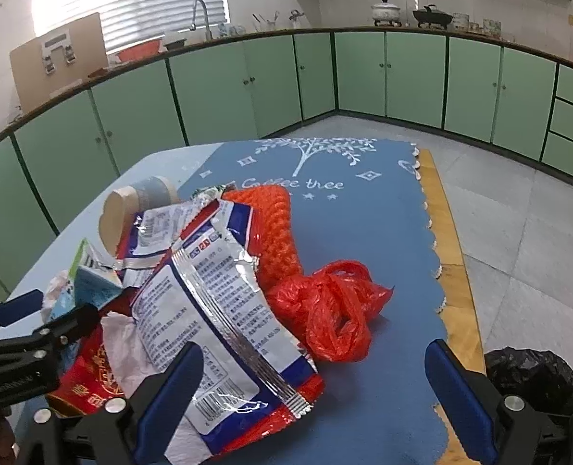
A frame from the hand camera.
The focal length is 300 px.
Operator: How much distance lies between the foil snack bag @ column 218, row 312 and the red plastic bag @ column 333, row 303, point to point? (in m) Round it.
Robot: roughly 0.06 metres
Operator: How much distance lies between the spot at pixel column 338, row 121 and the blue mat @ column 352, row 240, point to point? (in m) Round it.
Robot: roughly 2.19 metres
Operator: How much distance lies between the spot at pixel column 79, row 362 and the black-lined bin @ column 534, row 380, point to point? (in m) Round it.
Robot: roughly 0.54 metres
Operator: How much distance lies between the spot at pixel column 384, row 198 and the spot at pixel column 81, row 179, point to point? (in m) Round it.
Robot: roughly 1.45 metres
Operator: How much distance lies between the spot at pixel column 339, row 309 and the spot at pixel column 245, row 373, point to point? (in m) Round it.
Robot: roughly 0.06 metres
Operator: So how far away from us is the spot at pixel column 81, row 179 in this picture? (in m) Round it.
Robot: Maybe 1.19 metres.
